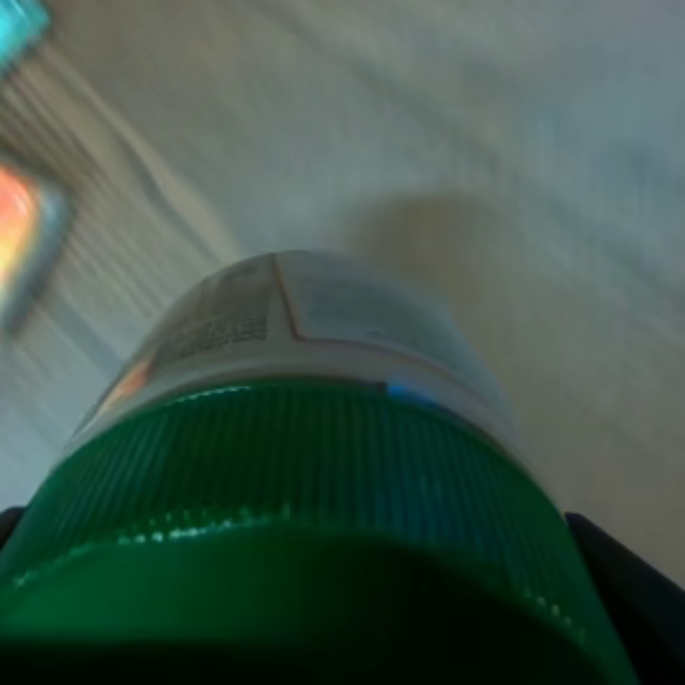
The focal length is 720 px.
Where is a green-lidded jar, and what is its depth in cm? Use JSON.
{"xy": [290, 528], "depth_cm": 5.2}
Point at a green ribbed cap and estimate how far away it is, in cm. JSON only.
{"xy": [255, 484], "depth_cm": 5.5}
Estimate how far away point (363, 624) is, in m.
0.054
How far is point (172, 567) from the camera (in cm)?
5.3
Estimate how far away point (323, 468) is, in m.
0.057
